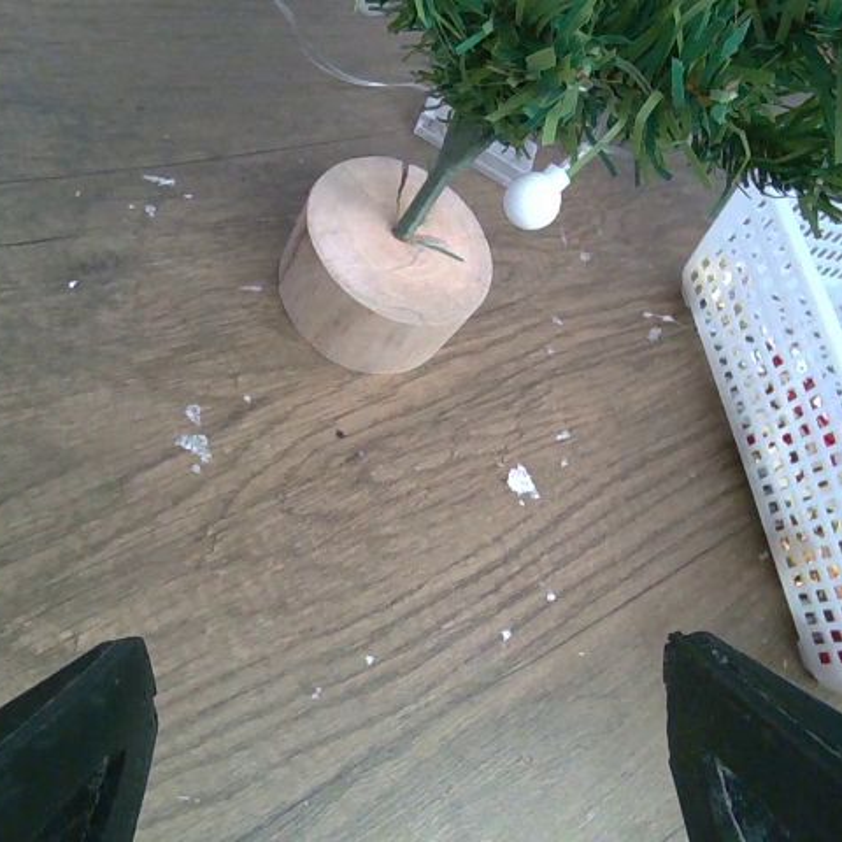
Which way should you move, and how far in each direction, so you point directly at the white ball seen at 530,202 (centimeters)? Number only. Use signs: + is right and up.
3.4, 4.9

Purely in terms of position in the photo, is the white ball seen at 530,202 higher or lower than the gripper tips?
higher

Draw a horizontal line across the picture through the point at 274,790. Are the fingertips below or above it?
above

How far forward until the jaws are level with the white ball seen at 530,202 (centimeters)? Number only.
12.2

